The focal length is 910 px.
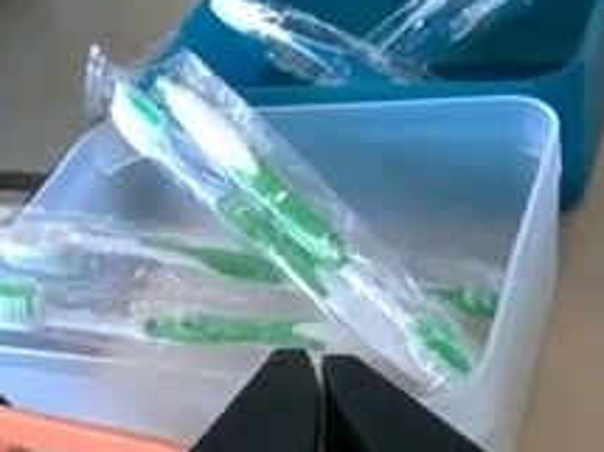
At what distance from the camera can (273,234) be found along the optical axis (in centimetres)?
31.0

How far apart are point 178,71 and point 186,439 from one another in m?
0.146

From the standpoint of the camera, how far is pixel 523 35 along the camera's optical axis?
405mm

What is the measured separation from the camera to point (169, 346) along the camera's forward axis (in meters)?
0.299

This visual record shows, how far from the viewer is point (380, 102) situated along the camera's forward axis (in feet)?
1.054

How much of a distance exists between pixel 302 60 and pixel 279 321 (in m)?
0.146

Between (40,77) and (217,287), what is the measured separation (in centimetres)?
275.5

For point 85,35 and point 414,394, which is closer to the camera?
point 414,394

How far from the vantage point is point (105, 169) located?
1.162ft

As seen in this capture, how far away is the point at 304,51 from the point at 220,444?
1.109ft

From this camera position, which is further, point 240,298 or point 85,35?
point 85,35

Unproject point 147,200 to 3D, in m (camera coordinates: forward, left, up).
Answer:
(0.352, 0.061, 0.010)

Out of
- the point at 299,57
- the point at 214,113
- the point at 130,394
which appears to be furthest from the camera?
the point at 299,57

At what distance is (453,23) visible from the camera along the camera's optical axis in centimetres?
38.9

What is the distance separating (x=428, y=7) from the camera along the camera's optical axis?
0.389 meters

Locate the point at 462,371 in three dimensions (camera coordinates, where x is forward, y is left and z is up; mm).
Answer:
(247, -42, -39)

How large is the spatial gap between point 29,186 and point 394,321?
7.243 feet

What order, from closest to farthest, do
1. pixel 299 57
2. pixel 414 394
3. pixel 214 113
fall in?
pixel 414 394 → pixel 214 113 → pixel 299 57

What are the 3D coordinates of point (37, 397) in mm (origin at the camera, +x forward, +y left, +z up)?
(294, 88, -57)

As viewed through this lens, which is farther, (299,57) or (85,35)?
(85,35)

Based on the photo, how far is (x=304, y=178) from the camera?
0.313 m

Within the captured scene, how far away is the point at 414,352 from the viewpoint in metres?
0.261

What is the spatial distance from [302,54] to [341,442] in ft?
1.085
